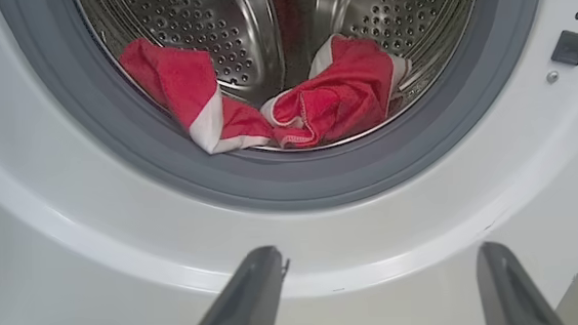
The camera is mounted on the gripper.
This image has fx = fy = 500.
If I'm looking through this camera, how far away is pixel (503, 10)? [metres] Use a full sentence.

The camera sees pixel (503, 10) at a depth of 0.328 metres.

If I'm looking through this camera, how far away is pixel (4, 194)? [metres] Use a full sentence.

The camera sees pixel (4, 194) at a depth of 0.411 metres.

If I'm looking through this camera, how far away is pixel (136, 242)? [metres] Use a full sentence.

The camera sees pixel (136, 242) at a depth of 0.429 metres.

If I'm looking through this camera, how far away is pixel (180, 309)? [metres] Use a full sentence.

The camera sees pixel (180, 309) at a depth of 0.455 metres.

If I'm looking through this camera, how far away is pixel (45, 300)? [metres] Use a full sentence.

The camera sees pixel (45, 300) at a depth of 0.462 metres.

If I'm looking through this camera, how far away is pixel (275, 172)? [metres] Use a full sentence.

The camera sees pixel (275, 172) at a depth of 0.410 metres.

